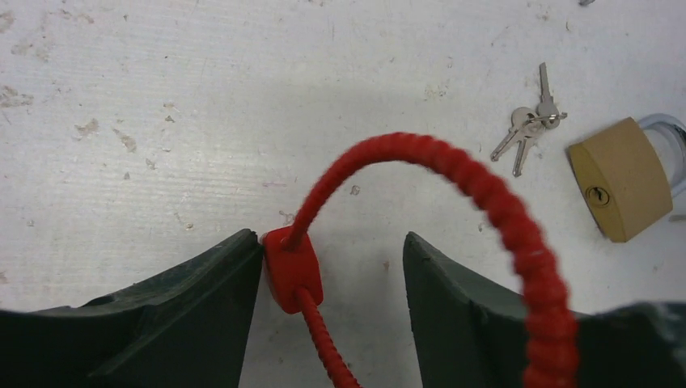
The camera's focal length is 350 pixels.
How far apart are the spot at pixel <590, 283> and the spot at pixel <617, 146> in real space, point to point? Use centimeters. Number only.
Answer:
8.6
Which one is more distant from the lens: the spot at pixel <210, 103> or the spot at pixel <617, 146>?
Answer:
spot at pixel <617, 146>
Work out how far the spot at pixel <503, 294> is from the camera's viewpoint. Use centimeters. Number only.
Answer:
8.2
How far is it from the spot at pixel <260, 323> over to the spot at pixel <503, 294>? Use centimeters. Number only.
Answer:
11.5
